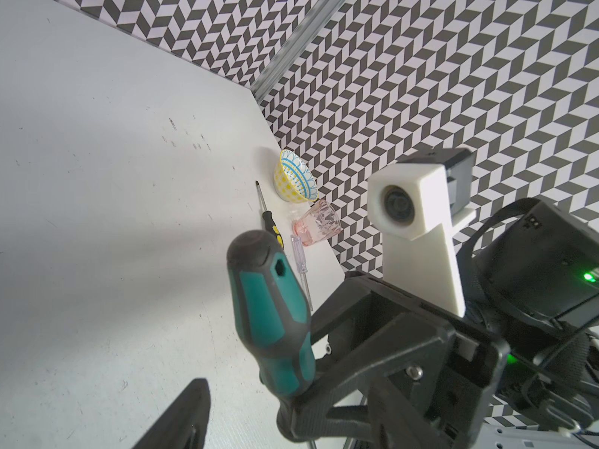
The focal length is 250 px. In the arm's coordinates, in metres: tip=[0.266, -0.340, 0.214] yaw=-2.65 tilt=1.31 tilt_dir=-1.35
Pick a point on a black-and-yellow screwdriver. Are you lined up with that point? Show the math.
Black-and-yellow screwdriver: at (271, 222)
Spot straight below the gripper: (100, 430)
Offset right in the picture ~ 0.157 m
Offset up in the picture ~ 0.306 m
Picture right, in the arm's axes = (cos(yaw), sin(yaw)) = (cos(-2.65), sin(-2.65)) = (-0.882, -0.472)
Picture up, in the arm's axes = (-sin(yaw), cos(yaw)) = (0.472, -0.882)
Move = offset right * picture right + offset up * picture up = 0.157 * (-0.882, -0.472) + 0.306 * (0.472, -0.882) = (0.006, -0.344) m
Goal = tip + move = (0.266, -0.340) + (0.006, -0.344) = (0.272, -0.684) m
Distance to move = sqrt(0.006**2 + (-0.344)**2) = 0.344 m
Lined up (within 0.02 m)? 0.344 >= 0.02, so no
